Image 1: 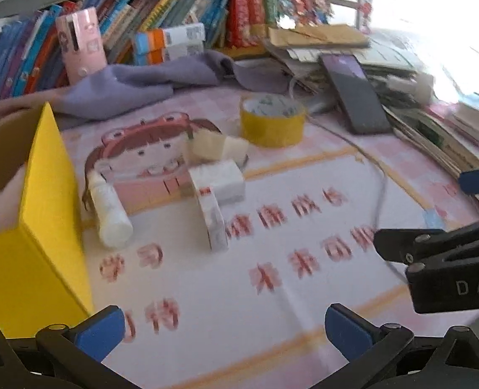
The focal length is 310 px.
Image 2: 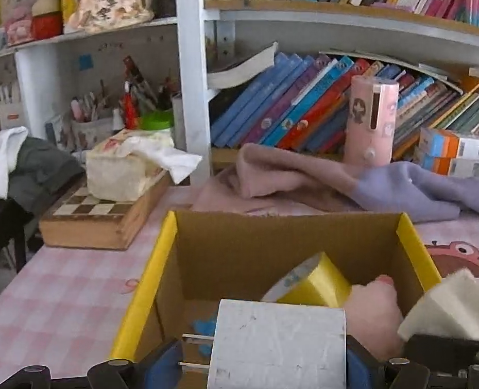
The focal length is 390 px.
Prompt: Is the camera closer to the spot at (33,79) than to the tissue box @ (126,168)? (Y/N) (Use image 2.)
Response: N.

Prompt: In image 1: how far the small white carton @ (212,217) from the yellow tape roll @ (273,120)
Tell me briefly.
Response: They're about 17.2 cm apart.

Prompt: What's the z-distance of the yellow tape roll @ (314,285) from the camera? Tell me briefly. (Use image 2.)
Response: Looks like 30.7 cm.

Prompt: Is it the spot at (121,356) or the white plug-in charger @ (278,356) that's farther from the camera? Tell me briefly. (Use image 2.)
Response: The spot at (121,356) is the more distant one.

